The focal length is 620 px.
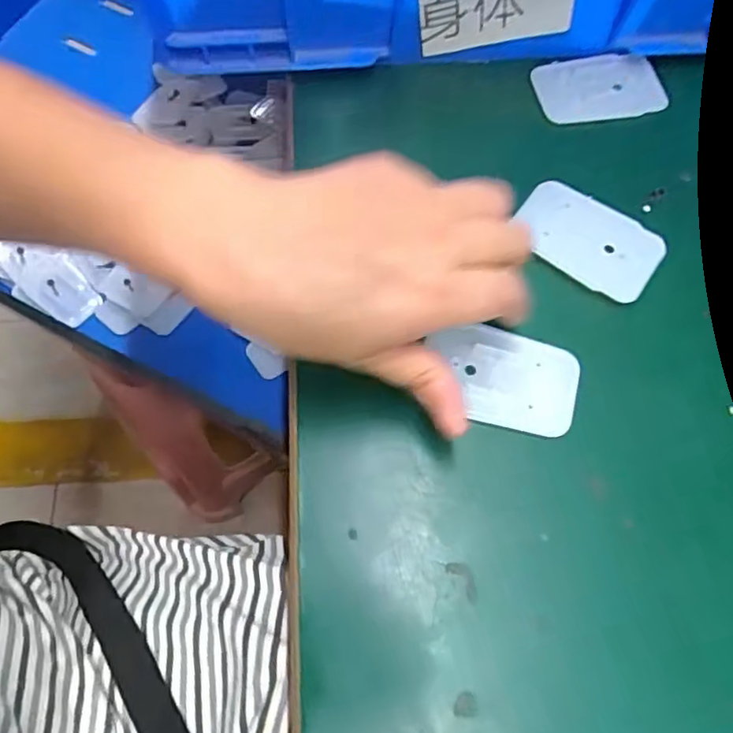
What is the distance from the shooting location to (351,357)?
0.224 metres

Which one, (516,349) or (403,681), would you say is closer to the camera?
(403,681)

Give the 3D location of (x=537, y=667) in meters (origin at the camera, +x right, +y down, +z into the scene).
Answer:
(0.064, 0.112, 0.230)

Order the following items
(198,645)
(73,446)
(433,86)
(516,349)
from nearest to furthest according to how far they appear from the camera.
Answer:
(516,349) < (198,645) < (433,86) < (73,446)

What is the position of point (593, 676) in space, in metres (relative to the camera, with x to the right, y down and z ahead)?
(0.084, 0.115, 0.229)

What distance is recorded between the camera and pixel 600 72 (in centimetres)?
34.9

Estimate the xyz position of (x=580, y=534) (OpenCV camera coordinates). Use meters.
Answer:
(0.086, 0.068, 0.248)

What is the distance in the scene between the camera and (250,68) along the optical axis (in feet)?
1.095

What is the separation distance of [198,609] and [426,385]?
0.189m

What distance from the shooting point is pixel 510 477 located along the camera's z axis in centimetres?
25.7

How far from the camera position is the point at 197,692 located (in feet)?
1.011

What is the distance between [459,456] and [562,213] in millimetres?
133

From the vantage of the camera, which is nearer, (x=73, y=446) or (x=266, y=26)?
(x=266, y=26)

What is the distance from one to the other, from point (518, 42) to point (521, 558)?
0.277 m

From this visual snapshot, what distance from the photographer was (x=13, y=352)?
1.086m

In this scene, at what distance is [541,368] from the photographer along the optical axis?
0.902ft

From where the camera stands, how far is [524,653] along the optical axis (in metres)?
0.232

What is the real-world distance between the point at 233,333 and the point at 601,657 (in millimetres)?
433

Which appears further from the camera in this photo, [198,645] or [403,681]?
[198,645]

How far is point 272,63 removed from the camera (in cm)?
33.3

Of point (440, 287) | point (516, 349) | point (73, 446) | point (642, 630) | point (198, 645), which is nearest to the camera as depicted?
point (440, 287)

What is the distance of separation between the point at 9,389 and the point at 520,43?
1035mm

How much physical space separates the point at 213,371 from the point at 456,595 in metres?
0.403
